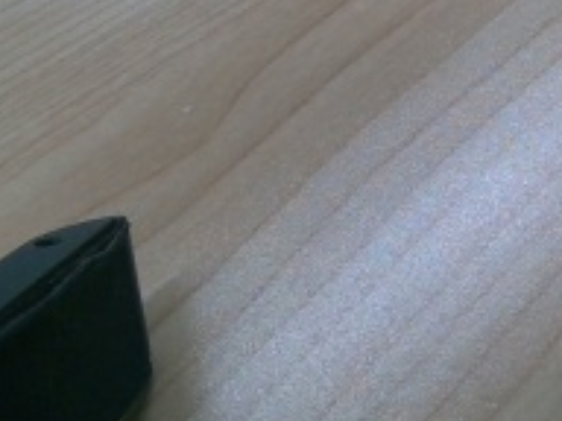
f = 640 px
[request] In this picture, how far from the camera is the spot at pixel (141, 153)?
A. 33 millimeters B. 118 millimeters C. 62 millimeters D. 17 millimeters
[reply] B
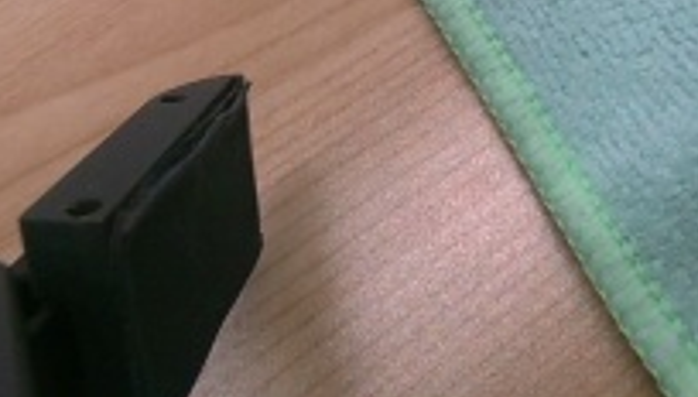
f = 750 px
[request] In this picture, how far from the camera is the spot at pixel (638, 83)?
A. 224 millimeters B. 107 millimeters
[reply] B
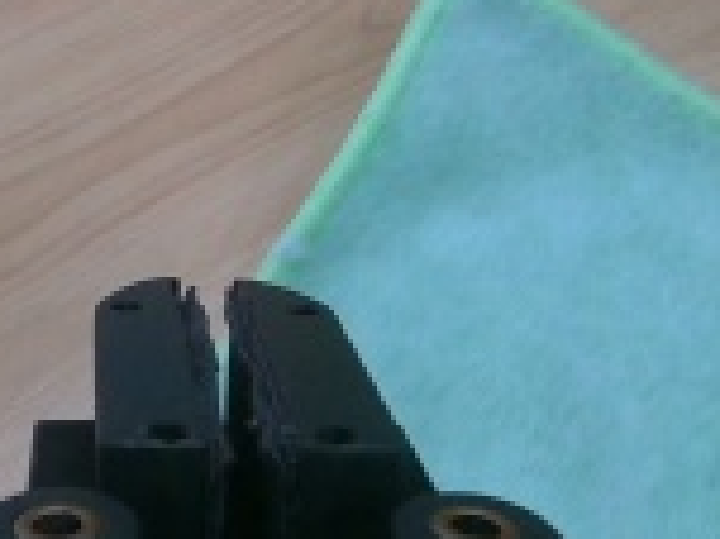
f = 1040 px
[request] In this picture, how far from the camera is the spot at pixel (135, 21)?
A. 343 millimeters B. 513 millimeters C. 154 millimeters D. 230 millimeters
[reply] D
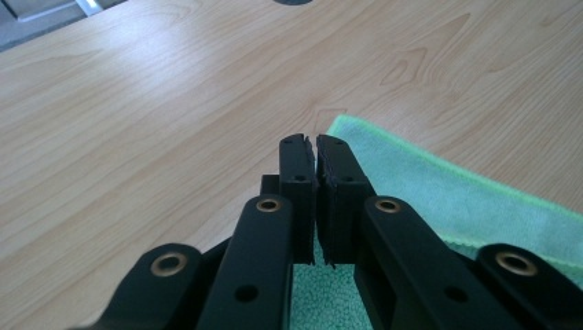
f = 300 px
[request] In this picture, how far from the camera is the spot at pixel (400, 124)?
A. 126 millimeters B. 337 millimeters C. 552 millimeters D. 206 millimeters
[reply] D
